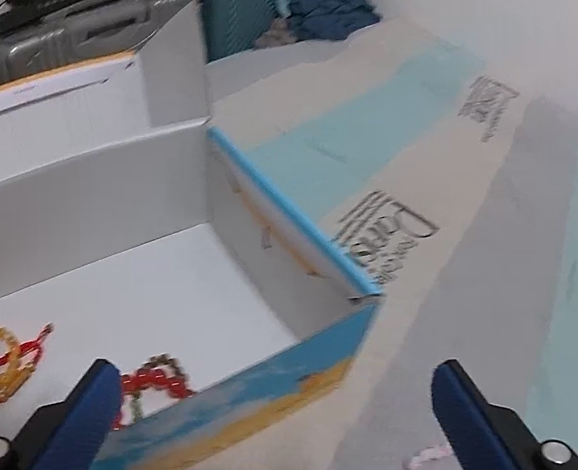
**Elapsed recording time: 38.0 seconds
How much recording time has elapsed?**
38.0 seconds

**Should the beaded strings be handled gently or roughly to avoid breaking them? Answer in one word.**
Gently

**Range to the striped sheet at (468,194), in m?**
0.563 metres.

**depth from camera for pixel (436,49)
(Unit: m)**
0.918 metres.

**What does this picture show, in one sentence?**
An open cardboard box with a white interior and a few beaded items inside sits on a striped, printed sheet, with dark gripper fingers at the bottom edge.

